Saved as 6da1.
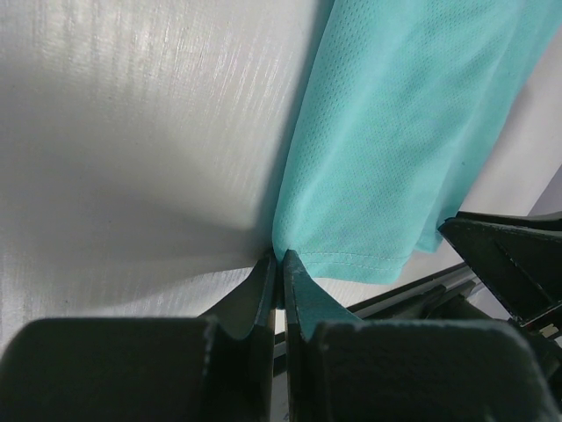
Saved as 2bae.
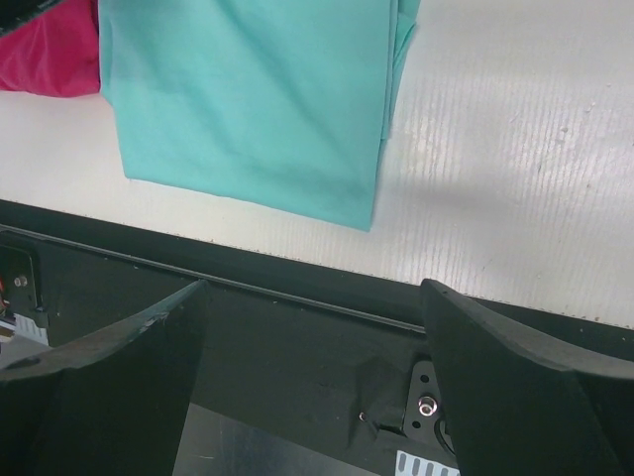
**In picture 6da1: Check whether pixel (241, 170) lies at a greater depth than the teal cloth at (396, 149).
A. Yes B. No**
B. No

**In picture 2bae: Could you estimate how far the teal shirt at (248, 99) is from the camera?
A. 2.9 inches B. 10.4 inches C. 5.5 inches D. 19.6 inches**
B. 10.4 inches

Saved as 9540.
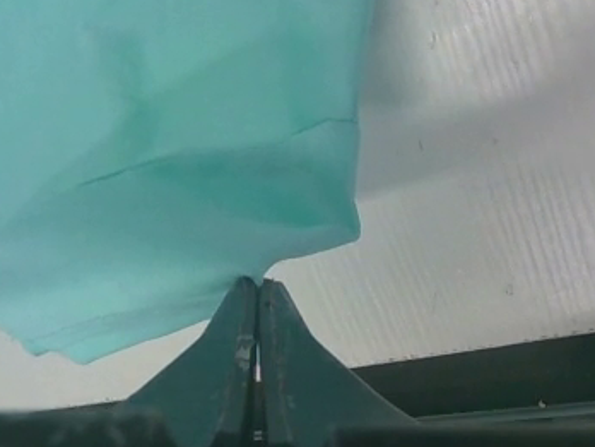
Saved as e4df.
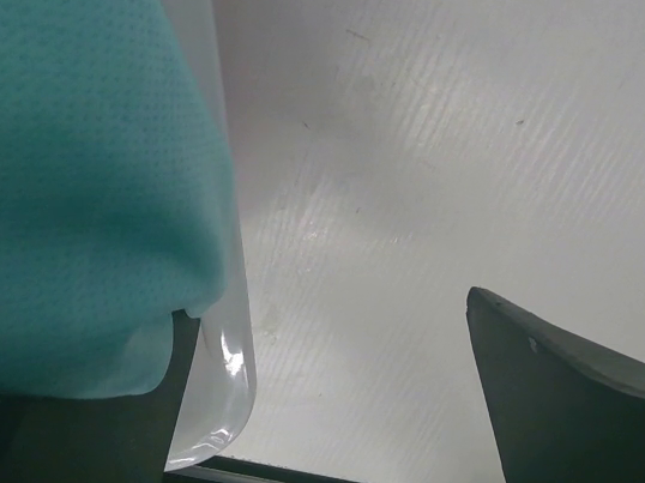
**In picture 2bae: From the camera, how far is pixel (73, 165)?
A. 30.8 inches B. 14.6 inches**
B. 14.6 inches

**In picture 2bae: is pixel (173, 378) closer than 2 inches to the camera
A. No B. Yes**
A. No

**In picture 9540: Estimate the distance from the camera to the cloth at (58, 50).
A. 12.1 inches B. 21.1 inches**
A. 12.1 inches

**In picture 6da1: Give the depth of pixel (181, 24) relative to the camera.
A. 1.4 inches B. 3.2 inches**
B. 3.2 inches

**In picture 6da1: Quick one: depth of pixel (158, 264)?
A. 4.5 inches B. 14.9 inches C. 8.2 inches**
A. 4.5 inches

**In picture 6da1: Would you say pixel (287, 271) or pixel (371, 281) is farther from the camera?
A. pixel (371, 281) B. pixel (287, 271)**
A. pixel (371, 281)

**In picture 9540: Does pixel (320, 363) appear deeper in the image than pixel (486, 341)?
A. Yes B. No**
B. No

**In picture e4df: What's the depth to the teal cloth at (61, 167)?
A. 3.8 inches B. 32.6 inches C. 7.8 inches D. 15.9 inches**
A. 3.8 inches

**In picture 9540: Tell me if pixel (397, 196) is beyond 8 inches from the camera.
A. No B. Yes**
B. Yes

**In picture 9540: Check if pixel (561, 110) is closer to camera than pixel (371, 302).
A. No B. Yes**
B. Yes

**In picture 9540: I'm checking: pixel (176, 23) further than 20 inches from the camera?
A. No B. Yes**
A. No

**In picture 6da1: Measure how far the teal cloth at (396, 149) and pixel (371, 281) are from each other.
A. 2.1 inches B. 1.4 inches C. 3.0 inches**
C. 3.0 inches

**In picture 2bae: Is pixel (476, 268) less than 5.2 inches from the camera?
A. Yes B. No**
B. No

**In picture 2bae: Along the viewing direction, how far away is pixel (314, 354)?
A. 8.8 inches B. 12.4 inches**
B. 12.4 inches

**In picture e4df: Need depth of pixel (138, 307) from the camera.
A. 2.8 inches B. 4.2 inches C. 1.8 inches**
B. 4.2 inches

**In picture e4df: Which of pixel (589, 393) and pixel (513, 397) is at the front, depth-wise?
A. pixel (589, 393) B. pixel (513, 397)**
A. pixel (589, 393)

